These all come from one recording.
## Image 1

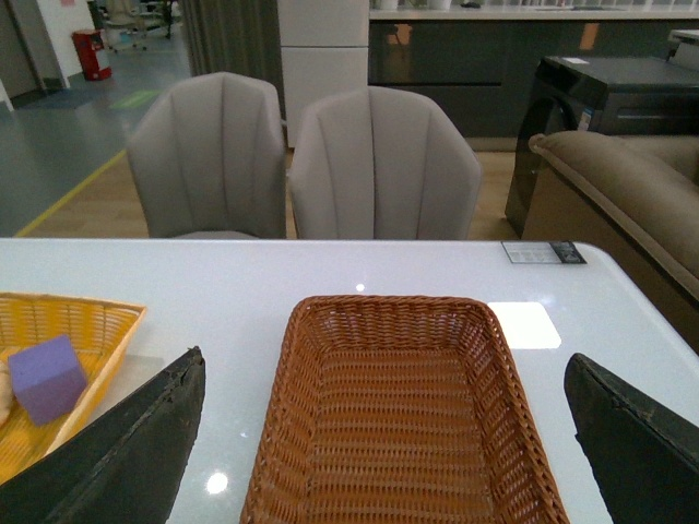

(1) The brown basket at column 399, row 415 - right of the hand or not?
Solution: yes
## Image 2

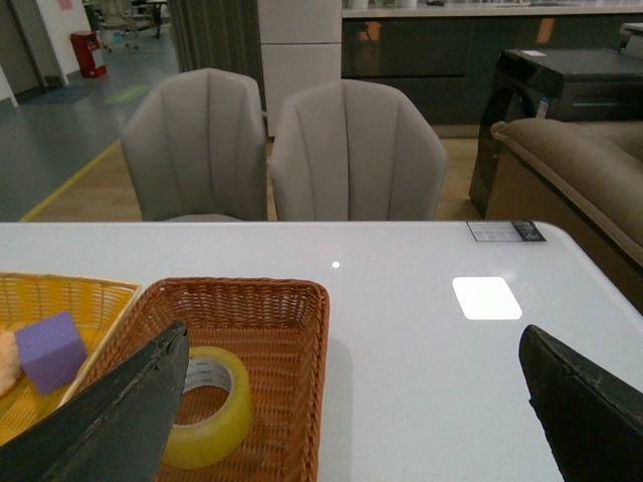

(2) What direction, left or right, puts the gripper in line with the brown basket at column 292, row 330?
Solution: Going by the photo, left.
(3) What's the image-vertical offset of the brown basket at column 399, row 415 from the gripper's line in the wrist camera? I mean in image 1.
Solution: Move 12.2 inches down.
